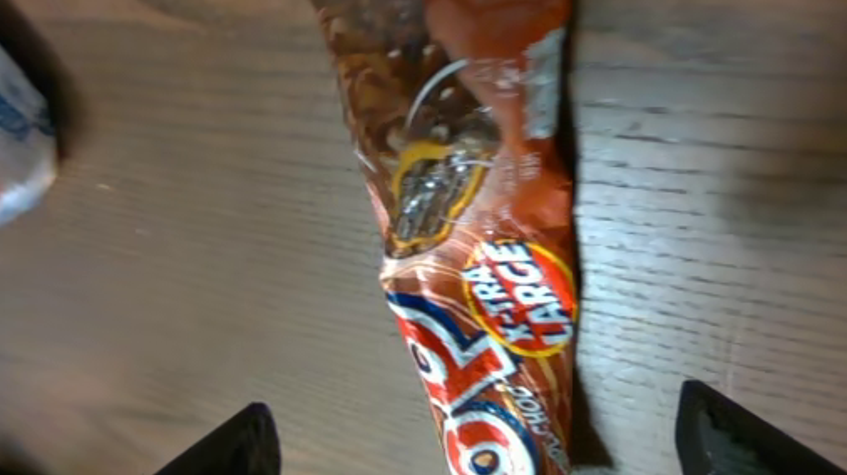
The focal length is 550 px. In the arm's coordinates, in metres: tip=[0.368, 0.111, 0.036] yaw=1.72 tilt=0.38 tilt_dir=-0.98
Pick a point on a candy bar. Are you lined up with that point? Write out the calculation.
Candy bar: pixel (466, 276)
Going straight down, the gripper lands at: (507, 325)
Offset right in the picture ≈ -0.008 m
Offset up in the picture ≈ 0.012 m
Picture right, in the arm's axes = (cos(yaw), sin(yaw)) = (cos(1.72), sin(1.72)) = (-0.149, 0.989)
Picture up, in the arm's axes = (-sin(yaw), cos(yaw)) = (-0.989, -0.149)
Move = offset right * picture right + offset up * picture up = -0.008 * (-0.149, 0.989) + 0.012 * (-0.989, -0.149) = (-0.011, -0.010) m
Target = tip + move = (0.368, 0.111) + (-0.011, -0.010) = (0.357, 0.101) m
Distance to move = sqrt((-0.011)^2 + (-0.010)^2) = 0.015 m
Lined up (within 0.02 m)? 0.015 < 0.02, so yes
